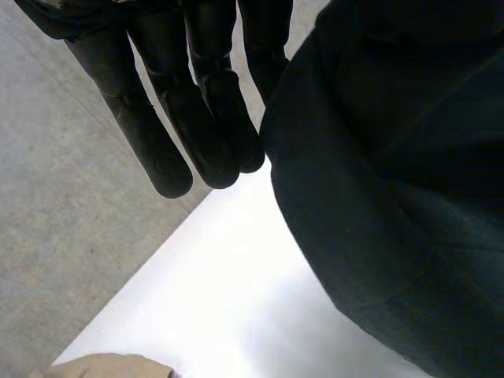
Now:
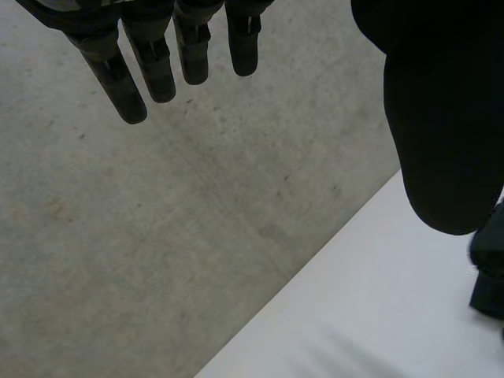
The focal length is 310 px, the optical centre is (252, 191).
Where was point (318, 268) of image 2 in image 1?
[215, 198]
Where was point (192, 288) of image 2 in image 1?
[99, 225]
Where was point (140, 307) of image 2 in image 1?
[46, 247]
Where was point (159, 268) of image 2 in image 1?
[62, 209]
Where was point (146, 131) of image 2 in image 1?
[29, 69]
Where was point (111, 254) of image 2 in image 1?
[6, 199]
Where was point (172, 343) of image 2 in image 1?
[84, 276]
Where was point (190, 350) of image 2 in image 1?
[103, 280]
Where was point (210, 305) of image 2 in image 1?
[119, 238]
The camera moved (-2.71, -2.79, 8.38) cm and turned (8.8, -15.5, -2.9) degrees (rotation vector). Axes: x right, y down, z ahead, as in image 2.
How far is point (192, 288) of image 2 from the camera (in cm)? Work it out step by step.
In image 1: (99, 225)
Lens distortion: small
With the camera's turn undone = (99, 225) rotated by (-8.8, 15.5, 2.9) degrees = (188, 264)
Disparity in y = 264 - 288 = -24 px
Pixels from centre = 264 - 191 = 73 px
Depth = (focal length * move down - pixels from centre * move ahead) / disparity = (310 * (-2.79) - 73 * 8.38) / (-24) = (-864.9 - 611.74) / (-24) = -1476.64 / (-24) = 61.5 cm
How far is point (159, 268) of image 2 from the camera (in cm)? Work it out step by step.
In image 1: (62, 209)
Lens distortion: small
With the camera's turn undone = (62, 209) rotated by (-8.8, 15.5, 2.9) degrees = (159, 246)
Disparity in y = 246 - 268 = -22 px
Pixels from centre = 246 - 191 = 55 px
Depth = (focal length * move down - pixels from centre * move ahead) / disparity = (310 * (-2.79) - 55 * 8.38) / (-22) = (-864.9 - 460.9) / (-22) = -1325.8 / (-22) = 60.3 cm
